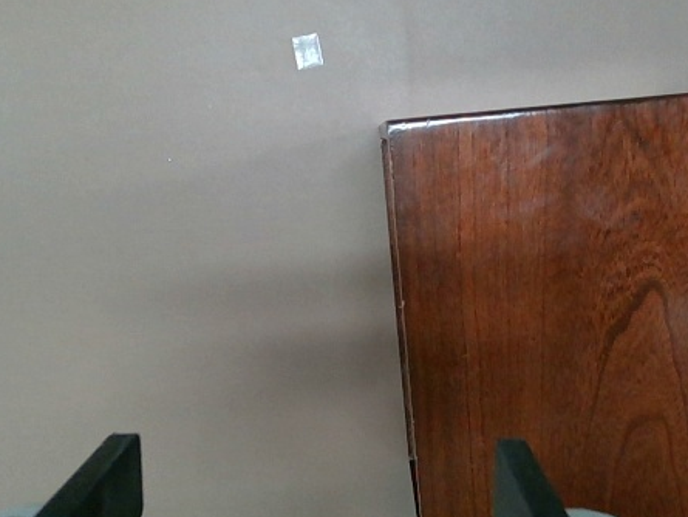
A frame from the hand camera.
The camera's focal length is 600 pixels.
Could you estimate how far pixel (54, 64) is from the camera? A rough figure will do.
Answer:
roughly 55 centimeters
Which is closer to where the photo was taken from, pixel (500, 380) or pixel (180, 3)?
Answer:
pixel (500, 380)
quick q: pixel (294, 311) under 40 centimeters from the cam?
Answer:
no
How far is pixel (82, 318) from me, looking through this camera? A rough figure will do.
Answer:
roughly 60 centimeters
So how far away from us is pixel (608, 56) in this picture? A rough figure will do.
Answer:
roughly 54 centimeters
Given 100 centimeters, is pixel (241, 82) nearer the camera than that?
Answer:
yes
